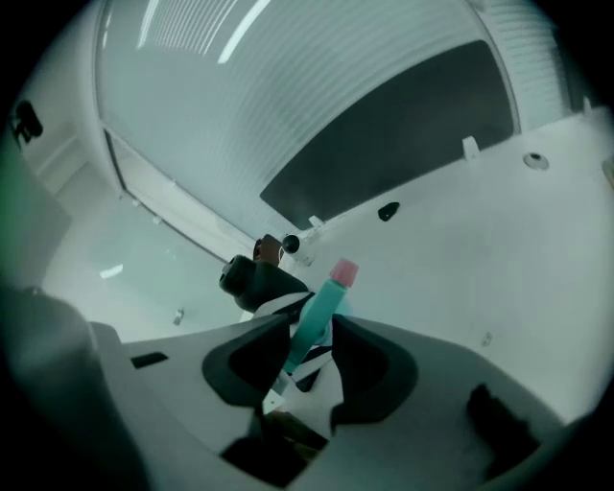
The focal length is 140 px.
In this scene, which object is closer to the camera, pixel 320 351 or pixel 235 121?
pixel 320 351

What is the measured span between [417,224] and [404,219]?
0.04m

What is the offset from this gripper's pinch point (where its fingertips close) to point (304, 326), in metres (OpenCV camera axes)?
(0.004, 0.009, -0.005)

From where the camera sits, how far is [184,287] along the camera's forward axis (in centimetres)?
114.2

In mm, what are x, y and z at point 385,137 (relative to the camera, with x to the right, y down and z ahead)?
(181, -255, 272)

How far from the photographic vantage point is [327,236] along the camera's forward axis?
0.50m

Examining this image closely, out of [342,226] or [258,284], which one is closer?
[258,284]

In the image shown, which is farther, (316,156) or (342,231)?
(342,231)

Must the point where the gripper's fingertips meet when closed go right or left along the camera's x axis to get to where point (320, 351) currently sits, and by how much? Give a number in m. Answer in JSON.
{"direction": "right", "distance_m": 0.024}

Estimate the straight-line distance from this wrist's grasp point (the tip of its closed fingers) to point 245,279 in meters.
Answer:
0.22

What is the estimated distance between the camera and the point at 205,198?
0.67m

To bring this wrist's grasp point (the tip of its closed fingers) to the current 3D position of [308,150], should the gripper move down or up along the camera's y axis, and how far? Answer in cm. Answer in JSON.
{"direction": "up", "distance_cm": 30.9}

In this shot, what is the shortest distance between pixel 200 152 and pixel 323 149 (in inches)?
19.66

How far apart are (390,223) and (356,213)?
0.14 metres

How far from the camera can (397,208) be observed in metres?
0.34

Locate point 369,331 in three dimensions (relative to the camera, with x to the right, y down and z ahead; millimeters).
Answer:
(35, 50, 73)

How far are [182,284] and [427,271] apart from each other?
1.75m

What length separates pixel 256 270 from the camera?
0.31 metres

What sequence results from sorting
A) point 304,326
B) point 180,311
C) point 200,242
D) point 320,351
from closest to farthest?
point 304,326, point 320,351, point 180,311, point 200,242

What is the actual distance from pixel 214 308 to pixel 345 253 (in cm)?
157.2

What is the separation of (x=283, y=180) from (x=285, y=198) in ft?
0.25

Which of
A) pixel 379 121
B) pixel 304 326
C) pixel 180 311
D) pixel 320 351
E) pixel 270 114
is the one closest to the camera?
pixel 304 326

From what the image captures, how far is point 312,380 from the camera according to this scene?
0.742 feet

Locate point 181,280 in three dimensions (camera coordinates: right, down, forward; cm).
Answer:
(-124.3, 34.4, 113.2)

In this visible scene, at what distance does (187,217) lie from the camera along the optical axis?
1.26m

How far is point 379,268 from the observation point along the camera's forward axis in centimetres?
29.1

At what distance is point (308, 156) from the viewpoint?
1.193 ft
